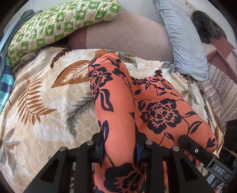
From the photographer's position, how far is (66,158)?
57mm

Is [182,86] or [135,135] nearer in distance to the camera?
[135,135]

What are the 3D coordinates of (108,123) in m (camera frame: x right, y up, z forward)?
(-0.009, -0.022, 0.089)

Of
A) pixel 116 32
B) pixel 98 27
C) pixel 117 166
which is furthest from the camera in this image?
pixel 116 32

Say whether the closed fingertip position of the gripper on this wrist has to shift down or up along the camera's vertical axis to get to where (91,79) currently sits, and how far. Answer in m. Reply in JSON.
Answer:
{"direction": "up", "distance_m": 0.072}

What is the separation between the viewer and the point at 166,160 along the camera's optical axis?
0.07 metres

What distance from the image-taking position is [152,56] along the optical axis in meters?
0.40

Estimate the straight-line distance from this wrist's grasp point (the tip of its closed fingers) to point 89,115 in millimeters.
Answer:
98

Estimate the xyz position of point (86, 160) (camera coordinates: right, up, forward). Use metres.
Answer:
(-0.024, -0.044, 0.056)

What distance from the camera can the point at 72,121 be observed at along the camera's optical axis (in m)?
0.18

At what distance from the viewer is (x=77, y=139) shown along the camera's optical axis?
0.17 meters

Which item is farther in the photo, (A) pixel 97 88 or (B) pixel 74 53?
(B) pixel 74 53

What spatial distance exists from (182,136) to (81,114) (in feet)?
0.69

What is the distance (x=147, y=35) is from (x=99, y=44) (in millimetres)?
231

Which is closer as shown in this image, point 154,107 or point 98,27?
point 154,107

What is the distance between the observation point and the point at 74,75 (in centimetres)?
24.9

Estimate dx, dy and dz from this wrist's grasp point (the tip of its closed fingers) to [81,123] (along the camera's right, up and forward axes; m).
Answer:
(-0.082, -0.013, 0.057)

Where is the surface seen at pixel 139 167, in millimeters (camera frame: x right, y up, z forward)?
(23, -68, 75)

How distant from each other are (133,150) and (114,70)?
11.2 centimetres

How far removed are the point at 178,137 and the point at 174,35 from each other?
468 millimetres

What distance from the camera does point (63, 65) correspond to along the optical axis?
258 millimetres

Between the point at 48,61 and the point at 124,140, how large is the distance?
0.37 m

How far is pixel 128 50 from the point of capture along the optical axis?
371 mm

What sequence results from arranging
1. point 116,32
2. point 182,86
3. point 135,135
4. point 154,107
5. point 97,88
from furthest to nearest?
point 182,86
point 116,32
point 154,107
point 97,88
point 135,135

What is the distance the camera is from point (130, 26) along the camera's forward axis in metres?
0.30

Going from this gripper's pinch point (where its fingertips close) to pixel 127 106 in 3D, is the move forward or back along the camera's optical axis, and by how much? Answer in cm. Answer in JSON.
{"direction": "back", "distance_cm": 3.1}

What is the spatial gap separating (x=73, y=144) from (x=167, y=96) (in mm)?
220
